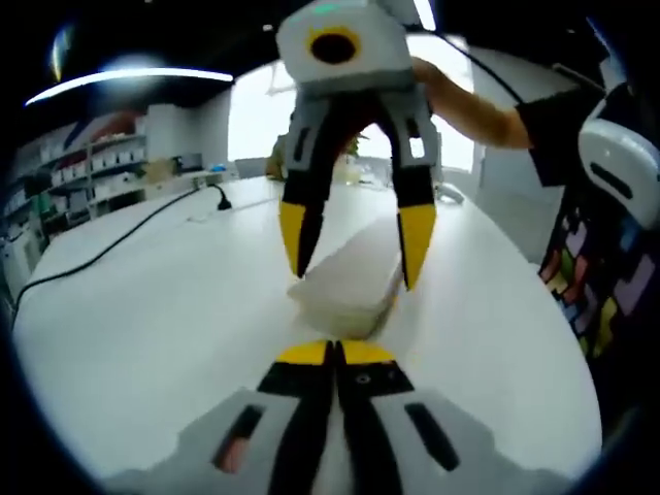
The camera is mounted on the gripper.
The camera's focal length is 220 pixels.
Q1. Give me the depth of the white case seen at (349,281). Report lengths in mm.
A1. 138

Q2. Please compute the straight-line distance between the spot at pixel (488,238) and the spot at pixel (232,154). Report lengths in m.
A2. 4.303

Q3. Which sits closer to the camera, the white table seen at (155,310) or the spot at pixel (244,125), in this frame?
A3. white table seen at (155,310)

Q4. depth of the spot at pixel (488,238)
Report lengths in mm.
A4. 342

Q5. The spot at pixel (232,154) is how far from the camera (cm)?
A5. 354.3

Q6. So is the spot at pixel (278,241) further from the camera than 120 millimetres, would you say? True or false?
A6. true

